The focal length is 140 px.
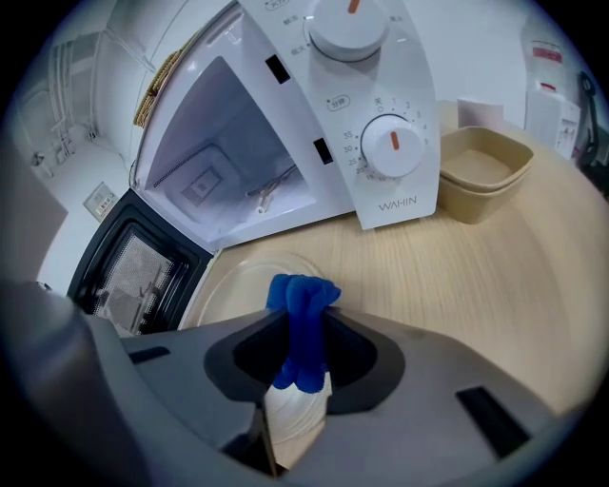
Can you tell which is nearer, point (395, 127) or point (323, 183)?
point (395, 127)

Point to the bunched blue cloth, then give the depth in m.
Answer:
(303, 297), 0.098 m

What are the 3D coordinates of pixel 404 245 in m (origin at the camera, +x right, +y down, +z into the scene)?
(0.103, 0.006, 0.134)

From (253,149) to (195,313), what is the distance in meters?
0.451

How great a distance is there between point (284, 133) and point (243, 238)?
199mm

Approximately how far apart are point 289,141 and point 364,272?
14.8cm

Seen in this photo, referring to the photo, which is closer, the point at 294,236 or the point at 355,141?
the point at 355,141

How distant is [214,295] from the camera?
239 mm

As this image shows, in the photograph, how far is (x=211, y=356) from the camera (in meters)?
0.044

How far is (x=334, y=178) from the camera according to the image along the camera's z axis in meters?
0.143

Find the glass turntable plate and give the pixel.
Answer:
[234,284]

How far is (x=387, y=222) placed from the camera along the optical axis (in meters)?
0.139

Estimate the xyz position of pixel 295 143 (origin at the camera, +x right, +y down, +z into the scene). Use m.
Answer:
(-0.011, -0.091, 0.119)

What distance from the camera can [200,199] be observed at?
31.6 cm

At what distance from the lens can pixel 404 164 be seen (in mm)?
76

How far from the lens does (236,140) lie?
13.62 inches

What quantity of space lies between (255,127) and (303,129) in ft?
1.072

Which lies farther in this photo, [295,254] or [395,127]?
[295,254]

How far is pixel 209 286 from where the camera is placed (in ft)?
0.876
